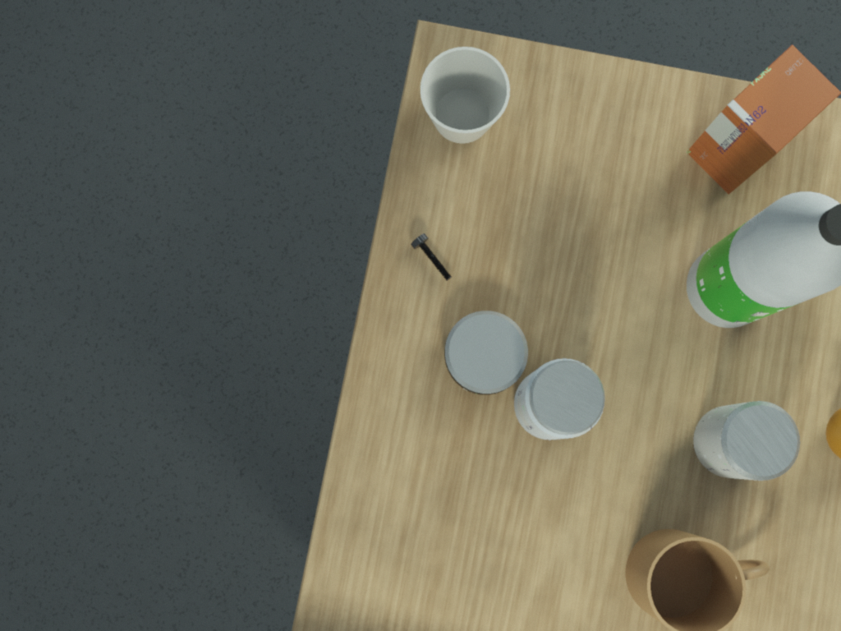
Euclidean pixel (0,88)–the cup @ (464,93)	51 in.
Euclidean the can @ (747,441)–the mug @ (689,580)	7 in.
Euclidean pixel (414,114)–pixel (761,139)	14 in.
Euclidean pixel (550,37)–pixel (395,108)	13 in.
Euclidean pixel (822,399)–pixel (724,406)	5 in.
